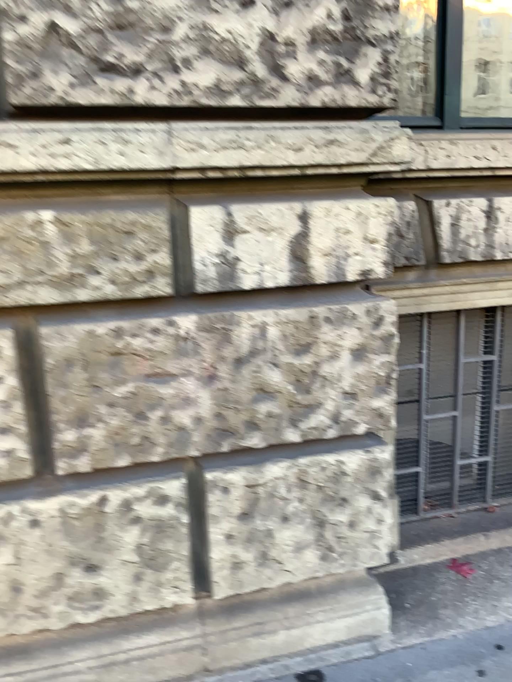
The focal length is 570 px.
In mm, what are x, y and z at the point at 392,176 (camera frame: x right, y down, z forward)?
(488, -562, 2020)

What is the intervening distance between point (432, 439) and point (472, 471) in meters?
0.29

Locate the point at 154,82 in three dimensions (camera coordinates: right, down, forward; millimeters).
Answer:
(-268, -672, 1517)

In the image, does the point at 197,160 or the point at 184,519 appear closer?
the point at 197,160

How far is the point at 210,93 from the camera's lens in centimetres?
155

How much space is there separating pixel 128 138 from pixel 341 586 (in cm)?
164

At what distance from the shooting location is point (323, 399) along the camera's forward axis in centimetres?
182

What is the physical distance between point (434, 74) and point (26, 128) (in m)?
1.72

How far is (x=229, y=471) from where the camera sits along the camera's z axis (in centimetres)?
180

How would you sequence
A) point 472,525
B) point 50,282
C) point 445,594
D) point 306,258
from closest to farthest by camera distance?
point 50,282 → point 306,258 → point 445,594 → point 472,525

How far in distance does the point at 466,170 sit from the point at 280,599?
1672mm

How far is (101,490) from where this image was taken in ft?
5.59

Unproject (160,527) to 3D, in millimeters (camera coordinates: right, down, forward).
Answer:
(-296, 607, 1772)

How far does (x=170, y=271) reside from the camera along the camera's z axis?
5.47 feet

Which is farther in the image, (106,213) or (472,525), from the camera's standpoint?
(472,525)

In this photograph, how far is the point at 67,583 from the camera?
1.74 meters

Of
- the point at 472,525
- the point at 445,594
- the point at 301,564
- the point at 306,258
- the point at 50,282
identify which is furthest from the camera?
the point at 472,525

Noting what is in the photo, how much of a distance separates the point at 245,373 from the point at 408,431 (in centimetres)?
112

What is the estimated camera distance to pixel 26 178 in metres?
1.50

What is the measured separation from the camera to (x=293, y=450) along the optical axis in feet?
6.10

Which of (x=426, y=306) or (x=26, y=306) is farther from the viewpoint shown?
(x=426, y=306)

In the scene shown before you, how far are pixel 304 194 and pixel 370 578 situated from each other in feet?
4.88

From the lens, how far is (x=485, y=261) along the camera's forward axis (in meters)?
2.20
